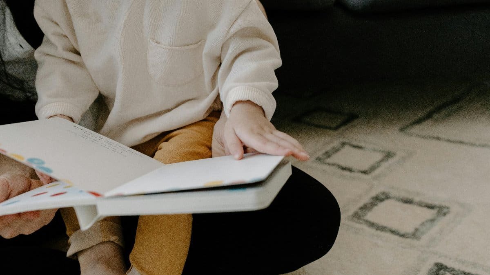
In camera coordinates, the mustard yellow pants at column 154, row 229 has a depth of 808 millimetres.
